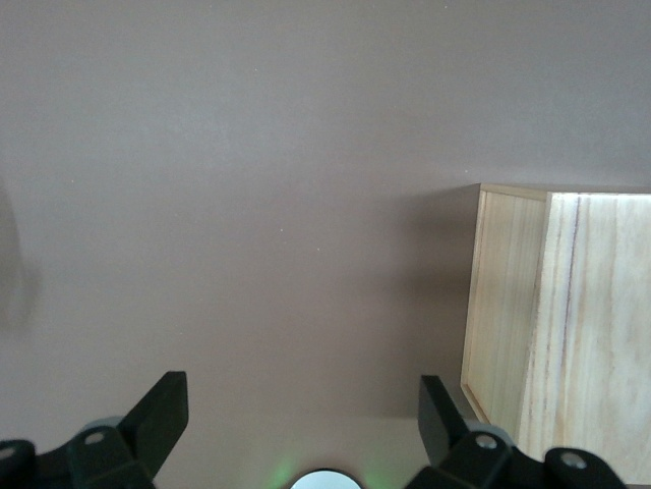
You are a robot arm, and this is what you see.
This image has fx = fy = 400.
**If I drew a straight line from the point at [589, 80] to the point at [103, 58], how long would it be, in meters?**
about 0.722m

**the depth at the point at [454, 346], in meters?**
about 0.661m

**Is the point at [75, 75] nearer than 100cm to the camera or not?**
yes

